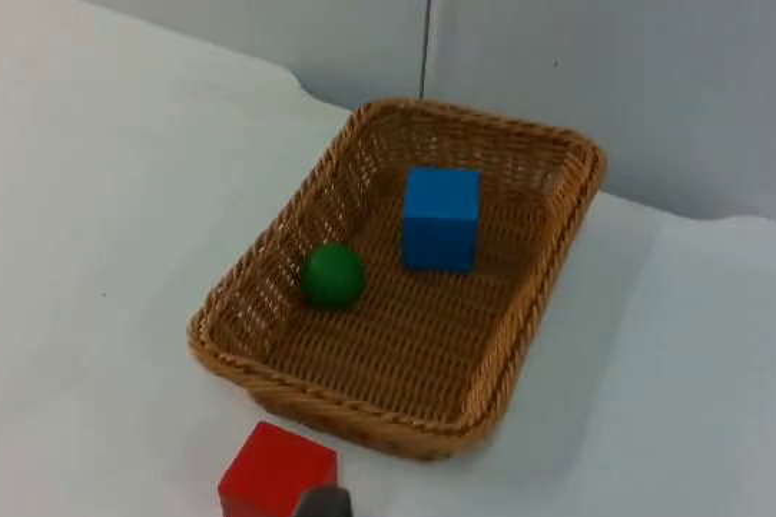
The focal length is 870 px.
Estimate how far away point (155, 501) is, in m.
0.51
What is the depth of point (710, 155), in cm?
66.6
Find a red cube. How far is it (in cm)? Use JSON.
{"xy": [271, 481], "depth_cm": 46.3}
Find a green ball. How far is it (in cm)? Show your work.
Location: (332, 275)
Edge pixels: (332, 244), (332, 311)
Apparent size = 311 − 244 = 67 px
Actual size ≈ 4.5 cm
Depth = focal length × actual size / apparent size = 870 × 4.5 / 67 = 58.4 cm
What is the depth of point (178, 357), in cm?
57.7
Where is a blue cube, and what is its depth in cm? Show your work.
Location: (440, 216)
Edge pixels: (438, 270), (442, 169)
Apparent size = √((442 − 438)² + (270 − 169)²) = 101 px
Actual size ≈ 7.0 cm
Depth = focal length × actual size / apparent size = 870 × 7.0 / 101 = 60.3 cm
